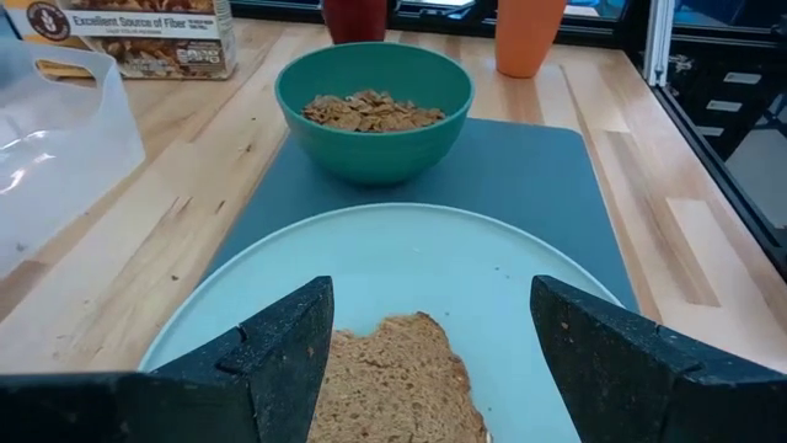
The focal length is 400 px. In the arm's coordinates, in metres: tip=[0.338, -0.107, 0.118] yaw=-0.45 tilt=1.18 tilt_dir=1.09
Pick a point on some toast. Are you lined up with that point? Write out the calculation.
Toast: pixel (394, 388)
Where the gripper would land if lowered straight down: (403, 432)
Gap right in the picture ≈ -0.004 m
Gap up in the picture ≈ 0.020 m
Picture right, in the arm's axes = (cos(yaw), sin(yaw)) = (cos(-0.45), sin(-0.45)) = (0.900, -0.435)
Picture up, in the arm's axes = (-sin(yaw), cos(yaw)) = (0.435, 0.900)
Move = gap right × picture right + gap up × picture up = -0.004 × (0.900, -0.435) + 0.020 × (0.435, 0.900) = (0.005, 0.020) m
New position = tip + move = (0.338, -0.107) + (0.005, 0.020) = (0.343, -0.087) m
Length of the move = √(0.005² + 0.020²) = 0.021 m
Lined up (within 0.02 m)? 0.021 ≥ 0.02, so no
